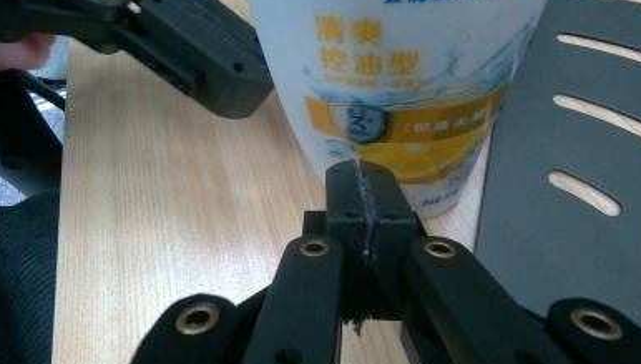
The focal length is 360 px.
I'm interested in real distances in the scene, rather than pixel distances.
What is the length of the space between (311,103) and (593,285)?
0.365 ft

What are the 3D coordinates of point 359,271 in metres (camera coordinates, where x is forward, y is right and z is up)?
(0.082, 0.009, -0.020)

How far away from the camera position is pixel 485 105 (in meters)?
0.085

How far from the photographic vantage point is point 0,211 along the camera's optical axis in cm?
21.1

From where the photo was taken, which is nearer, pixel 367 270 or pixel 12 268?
pixel 367 270

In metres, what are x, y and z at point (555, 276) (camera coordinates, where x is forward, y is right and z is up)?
(0.122, 0.079, -0.032)

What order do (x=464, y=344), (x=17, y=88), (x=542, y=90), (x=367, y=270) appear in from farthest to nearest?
(x=17, y=88)
(x=542, y=90)
(x=367, y=270)
(x=464, y=344)

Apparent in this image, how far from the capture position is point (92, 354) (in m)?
0.129

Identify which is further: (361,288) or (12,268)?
(12,268)

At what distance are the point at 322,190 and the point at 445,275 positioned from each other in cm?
8.9

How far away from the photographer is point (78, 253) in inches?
5.91

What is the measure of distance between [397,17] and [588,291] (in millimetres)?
114

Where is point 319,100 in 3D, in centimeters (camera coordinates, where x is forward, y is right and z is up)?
(8.4, 0.0, 1.9)

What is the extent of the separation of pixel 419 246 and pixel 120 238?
130 mm

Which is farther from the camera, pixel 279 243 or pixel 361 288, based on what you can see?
pixel 279 243

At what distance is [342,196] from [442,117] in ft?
0.098

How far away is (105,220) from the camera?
156 mm

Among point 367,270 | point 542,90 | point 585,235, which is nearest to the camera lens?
point 367,270

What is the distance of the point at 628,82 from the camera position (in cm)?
15.7

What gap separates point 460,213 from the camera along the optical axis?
13.8 centimetres

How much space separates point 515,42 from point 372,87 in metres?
0.029

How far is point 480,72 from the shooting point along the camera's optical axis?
7.4 cm

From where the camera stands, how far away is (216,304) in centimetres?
6.2
